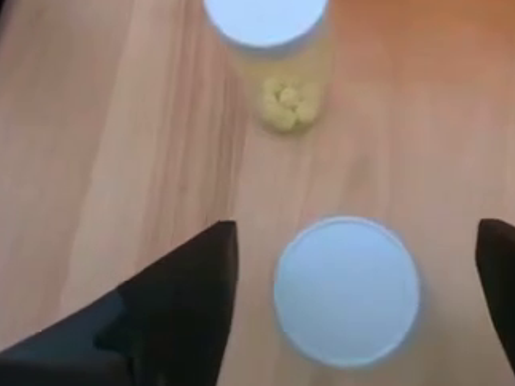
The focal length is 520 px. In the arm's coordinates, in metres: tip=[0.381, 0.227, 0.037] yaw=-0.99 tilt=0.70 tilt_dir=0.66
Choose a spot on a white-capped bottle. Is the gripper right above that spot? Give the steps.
White-capped bottle: pixel (348, 291)
Where the gripper would land: (371, 249)
Gap right in the image ≈ -0.005 m
Gap up in the image ≈ -0.010 m
Image right, in the arm's axes = (cos(yaw), sin(yaw)) = (cos(-0.99), sin(-0.99)) = (0.549, -0.836)
Image up, in the arm's axes = (-sin(yaw), cos(yaw)) = (0.836, 0.549)
Move = gap right × image right + gap up × image up = -0.005 × (0.549, -0.836) + (-0.010) × (0.836, 0.549) = (-0.011, -0.001) m
Goal = tip + move = (0.381, 0.227) + (-0.011, -0.001) = (0.370, 0.226) m
Distance to move = √((-0.011)² + (-0.001)²) = 0.011 m
Lined up (within 0.02 m)? 0.011 < 0.02, so yes
